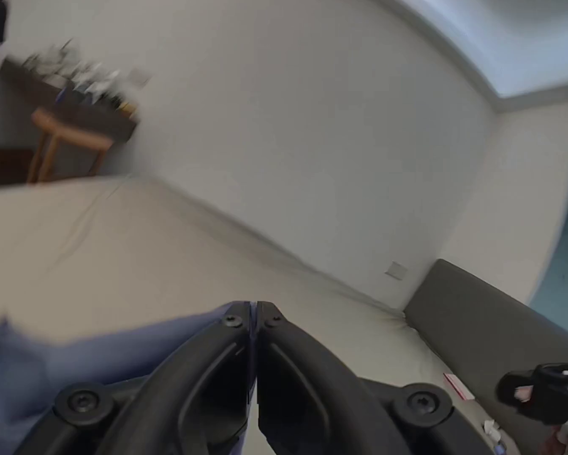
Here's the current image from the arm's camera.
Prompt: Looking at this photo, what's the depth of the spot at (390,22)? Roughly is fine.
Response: ~119 centimeters.

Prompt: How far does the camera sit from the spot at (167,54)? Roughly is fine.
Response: ~113 centimeters.

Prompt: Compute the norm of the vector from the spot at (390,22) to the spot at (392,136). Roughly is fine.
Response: ~88 centimeters.

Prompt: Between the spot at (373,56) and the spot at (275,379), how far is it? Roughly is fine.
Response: ~176 centimeters.

